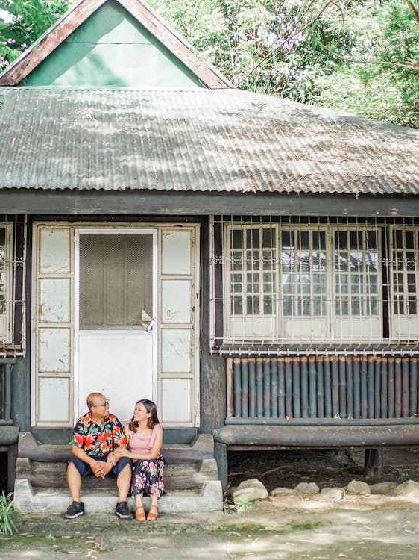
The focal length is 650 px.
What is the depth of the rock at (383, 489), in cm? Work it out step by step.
Edge pixels: (368, 486), (397, 486)
Actual size ≈ 29.4 cm
Apparent size = 397 − 368 = 29 px
Depth = focal length × actual size / apparent size = 650 × 29.4 / 29 = 659.0 cm
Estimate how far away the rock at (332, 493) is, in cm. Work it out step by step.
Edge pixels: (319, 493), (344, 493)
Actual size ≈ 25.6 cm
Apparent size = 344 − 319 = 25 px
Depth = focal length × actual size / apparent size = 650 × 25.6 / 25 = 665.6 cm
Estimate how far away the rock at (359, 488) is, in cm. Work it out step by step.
Edge pixels: (345, 488), (370, 489)
Actual size ≈ 26.0 cm
Apparent size = √((370 − 345)² + (489 − 488)²) = 25 px
Depth = focal length × actual size / apparent size = 650 × 26.0 / 25 = 676.0 cm
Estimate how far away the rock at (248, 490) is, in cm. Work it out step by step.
Edge pixels: (232, 499), (266, 488)
Actual size ≈ 35.5 cm
Apparent size = √((266 − 232)² + (499 − 488)²) = 36 px
Depth = focal length × actual size / apparent size = 650 × 35.5 / 36 = 641.0 cm
